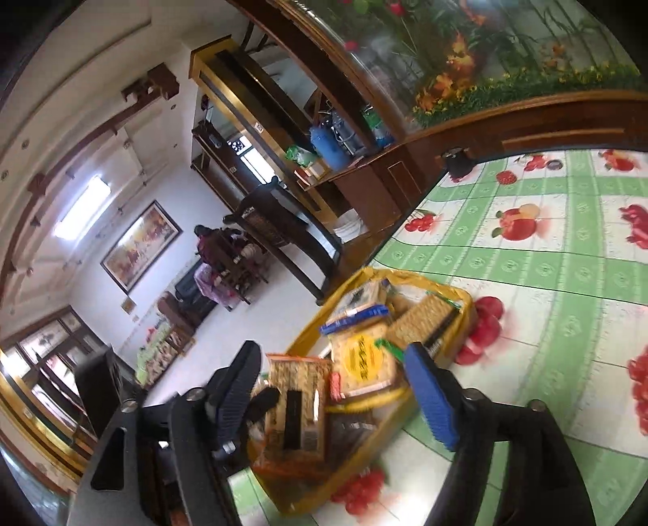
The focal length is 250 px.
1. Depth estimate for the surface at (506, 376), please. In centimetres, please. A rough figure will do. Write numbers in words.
seventeen centimetres
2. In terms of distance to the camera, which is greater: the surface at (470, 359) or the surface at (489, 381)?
the surface at (470, 359)
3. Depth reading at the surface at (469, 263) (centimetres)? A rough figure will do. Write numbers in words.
thirty centimetres
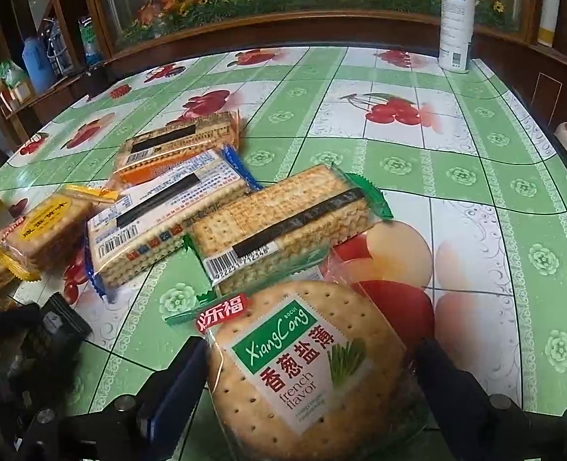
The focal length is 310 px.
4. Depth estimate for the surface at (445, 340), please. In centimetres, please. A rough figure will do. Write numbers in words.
twelve centimetres
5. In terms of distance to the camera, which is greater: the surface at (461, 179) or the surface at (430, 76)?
the surface at (430, 76)
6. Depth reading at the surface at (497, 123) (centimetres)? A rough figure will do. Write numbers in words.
twenty-four centimetres
